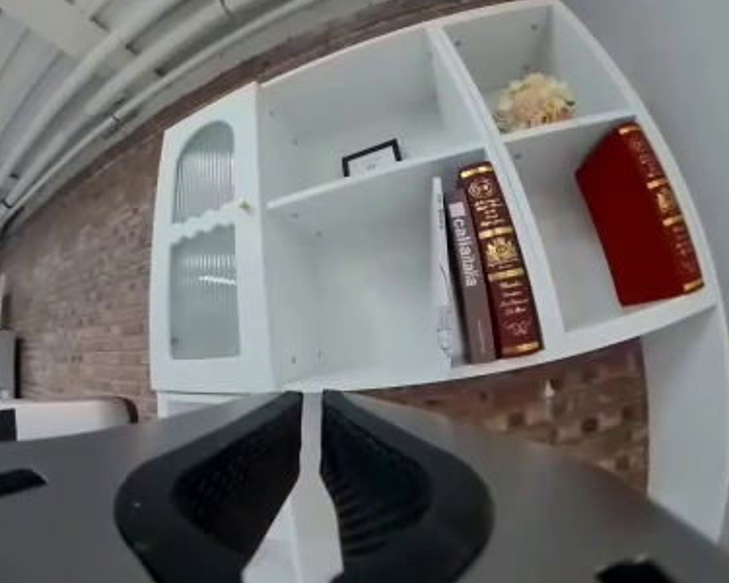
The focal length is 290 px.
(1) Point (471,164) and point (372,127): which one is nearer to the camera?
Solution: point (471,164)
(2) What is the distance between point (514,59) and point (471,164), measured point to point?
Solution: around 42.1 cm
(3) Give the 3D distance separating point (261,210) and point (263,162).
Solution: around 11.9 cm
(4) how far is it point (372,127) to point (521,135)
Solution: around 43.3 cm
